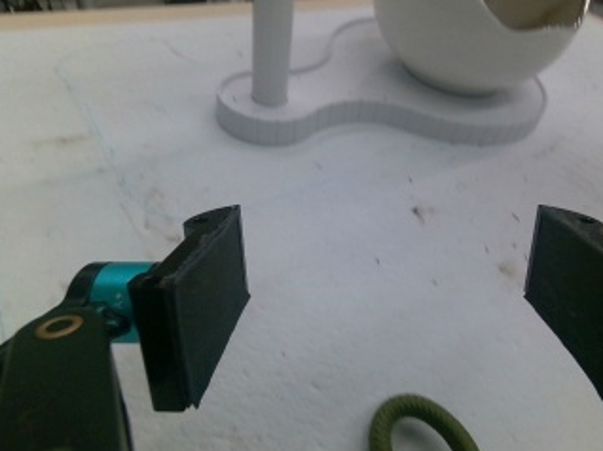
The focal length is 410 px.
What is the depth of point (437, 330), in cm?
16.5
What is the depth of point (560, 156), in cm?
27.9
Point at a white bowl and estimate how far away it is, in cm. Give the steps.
Location: (473, 44)
Opposite edges: (391, 47), (566, 47)
Size in pixels = 566 − 391 = 175 px
True size ≈ 10.6 cm
Depth = focal length × true size ÷ size in pixels = 410 × 10.6 ÷ 175 = 24.8 cm
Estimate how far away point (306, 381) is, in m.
0.141
